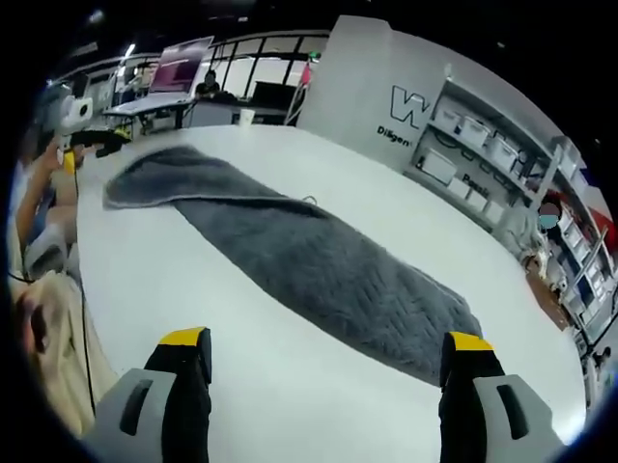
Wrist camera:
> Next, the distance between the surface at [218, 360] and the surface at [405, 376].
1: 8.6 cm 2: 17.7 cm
2
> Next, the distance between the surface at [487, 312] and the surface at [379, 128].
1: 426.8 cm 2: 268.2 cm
2
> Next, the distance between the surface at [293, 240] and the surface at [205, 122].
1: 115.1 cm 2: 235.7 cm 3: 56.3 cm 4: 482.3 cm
2
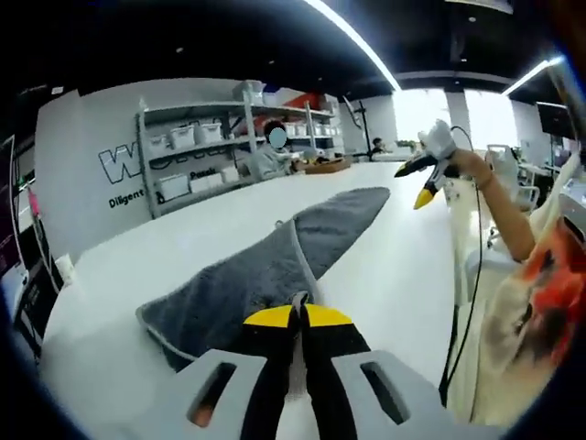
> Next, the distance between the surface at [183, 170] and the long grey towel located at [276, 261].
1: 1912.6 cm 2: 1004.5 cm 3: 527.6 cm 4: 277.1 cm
4
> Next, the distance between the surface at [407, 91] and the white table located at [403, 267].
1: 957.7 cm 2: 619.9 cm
2
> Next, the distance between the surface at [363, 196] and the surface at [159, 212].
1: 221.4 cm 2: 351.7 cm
1
